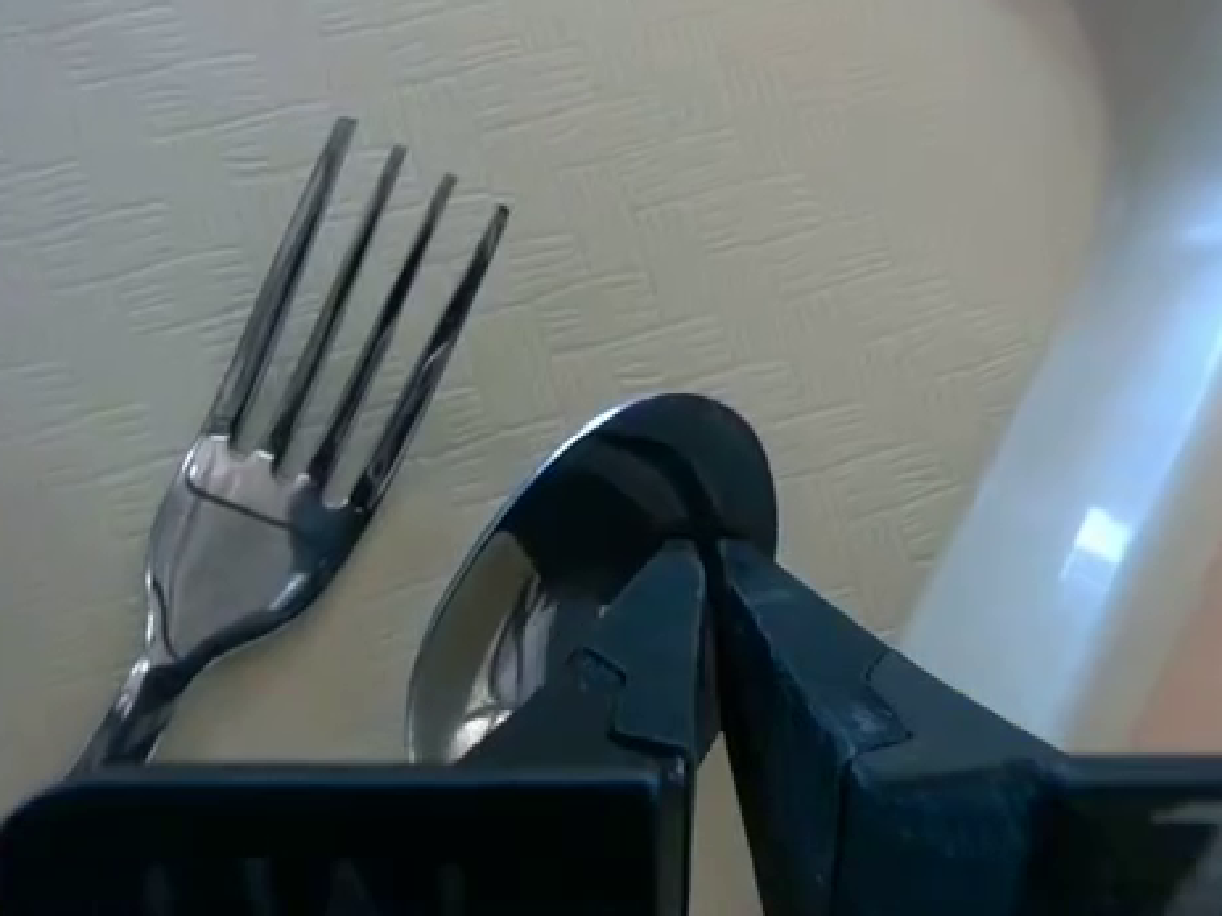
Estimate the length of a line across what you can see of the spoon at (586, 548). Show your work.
True size ≈ 5.7 cm
Opposite edges: (415, 661), (755, 438)
Size in pixels = √((755 - 415)² + (661 - 438)²) = 407 px
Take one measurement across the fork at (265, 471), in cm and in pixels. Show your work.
True size ≈ 2.7 cm
Opposite edges: (195, 439), (371, 519)
Size in pixels = √((371 - 195)² + (519 - 439)²) = 193 px
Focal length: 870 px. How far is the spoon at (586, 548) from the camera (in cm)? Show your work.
Distance from the camera = focal length · true size / size in pixels = 870 · 5.7 / 407 = 12.2 cm
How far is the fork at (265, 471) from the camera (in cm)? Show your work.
Distance from the camera = focal length · true size / size in pixels = 870 · 2.7 / 193 = 12.2 cm
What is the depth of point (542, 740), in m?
0.060
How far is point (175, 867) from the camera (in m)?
0.035
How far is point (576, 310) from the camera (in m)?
0.127
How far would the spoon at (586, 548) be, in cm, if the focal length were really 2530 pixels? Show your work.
Distance from the camera = focal length · true size / size in pixels = 2530 · 5.7 / 407 = 35.4 cm
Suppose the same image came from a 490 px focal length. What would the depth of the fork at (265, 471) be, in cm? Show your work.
Distance from the camera = focal length · true size / size in pixels = 490 · 2.7 / 193 = 6.9 cm
